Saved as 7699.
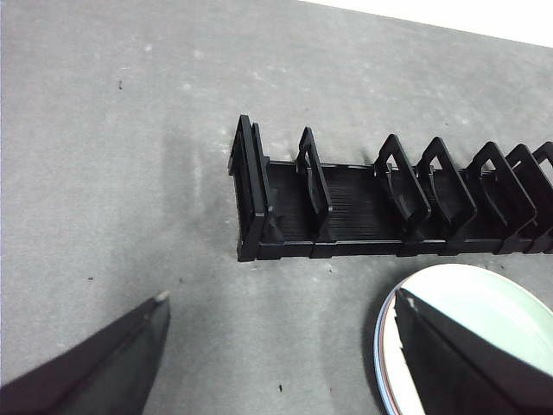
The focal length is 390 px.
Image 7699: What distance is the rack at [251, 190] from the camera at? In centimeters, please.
32.6 centimetres
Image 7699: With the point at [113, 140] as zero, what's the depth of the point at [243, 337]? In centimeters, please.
-8.6 centimetres
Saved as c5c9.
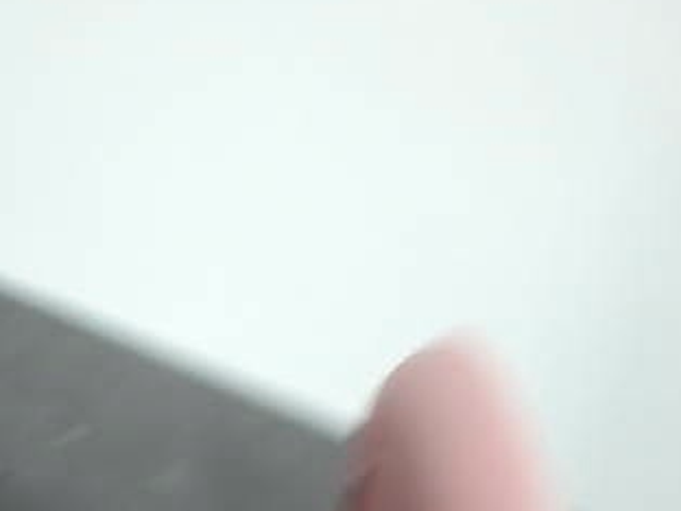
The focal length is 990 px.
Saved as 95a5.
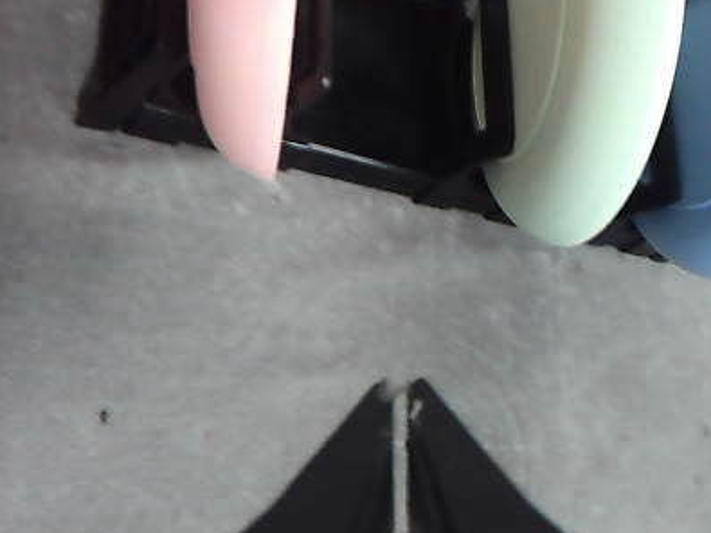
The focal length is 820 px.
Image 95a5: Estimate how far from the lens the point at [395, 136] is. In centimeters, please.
42.1 centimetres
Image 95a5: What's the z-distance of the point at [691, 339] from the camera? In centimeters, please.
55.2 centimetres
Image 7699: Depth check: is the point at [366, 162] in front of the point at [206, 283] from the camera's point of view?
nope
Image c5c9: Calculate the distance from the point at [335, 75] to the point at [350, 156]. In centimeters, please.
6.0 centimetres
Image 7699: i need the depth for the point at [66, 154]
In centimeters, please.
39.4 centimetres
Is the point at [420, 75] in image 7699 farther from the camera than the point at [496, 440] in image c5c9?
yep
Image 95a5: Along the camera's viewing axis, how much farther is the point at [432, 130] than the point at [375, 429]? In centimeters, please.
32.7 centimetres
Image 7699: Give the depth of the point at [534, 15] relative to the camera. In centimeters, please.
79.6 centimetres
